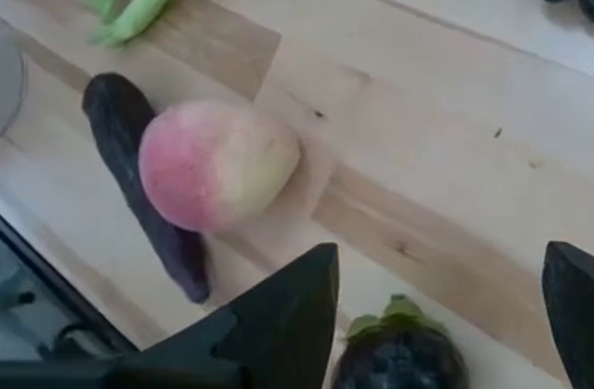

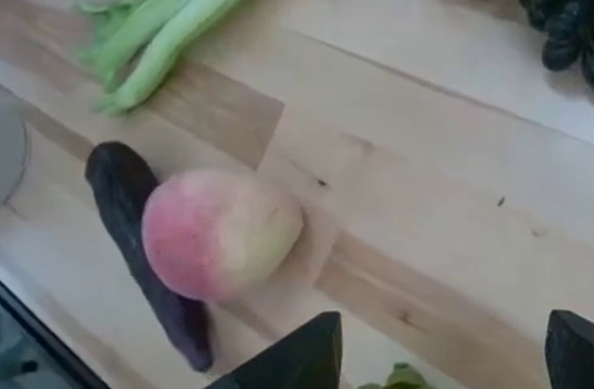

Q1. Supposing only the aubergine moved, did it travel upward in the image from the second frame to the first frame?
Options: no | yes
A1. yes

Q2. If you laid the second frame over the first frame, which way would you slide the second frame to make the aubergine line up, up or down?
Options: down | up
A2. up

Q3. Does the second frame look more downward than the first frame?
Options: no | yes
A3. no

